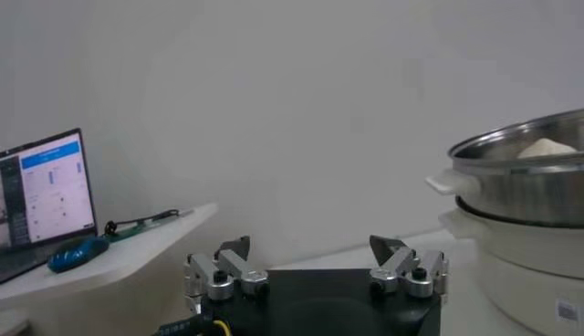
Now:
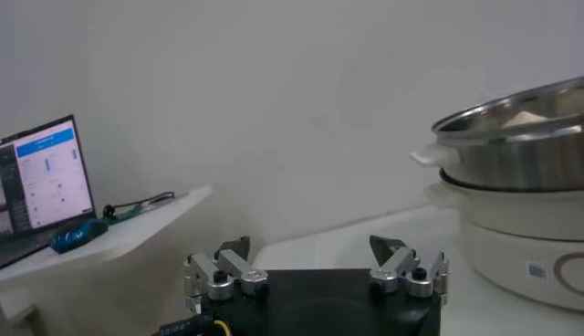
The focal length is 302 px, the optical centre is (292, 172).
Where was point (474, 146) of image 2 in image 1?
[495, 176]
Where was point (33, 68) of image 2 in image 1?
[43, 81]
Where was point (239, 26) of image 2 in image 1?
[250, 45]
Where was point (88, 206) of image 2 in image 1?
[90, 221]
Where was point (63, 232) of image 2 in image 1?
[62, 250]
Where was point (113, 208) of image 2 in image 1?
[115, 225]
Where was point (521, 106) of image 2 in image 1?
[541, 132]
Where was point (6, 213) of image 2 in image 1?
[6, 225]
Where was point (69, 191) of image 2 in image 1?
[72, 205]
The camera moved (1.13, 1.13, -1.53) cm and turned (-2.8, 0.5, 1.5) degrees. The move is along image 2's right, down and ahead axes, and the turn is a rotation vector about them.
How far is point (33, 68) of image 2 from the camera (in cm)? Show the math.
Same point in image 1: (43, 81)
Lens distortion: small
With the camera's turn undone = (43, 81) rotated by (2.8, -0.5, -1.5) degrees = (32, 71)
Shift in y = 71 - 68 = 3 px, too small to triangulate
Depth ≈ 80.8 cm
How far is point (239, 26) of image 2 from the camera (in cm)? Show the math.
Same point in image 1: (250, 45)
Lens distortion: small
With the camera's turn undone = (250, 45) rotated by (2.8, -0.5, -1.5) degrees = (243, 28)
Shift in x = 243 - 239 = 4 px, too small to triangulate
Depth ≈ 71.6 cm
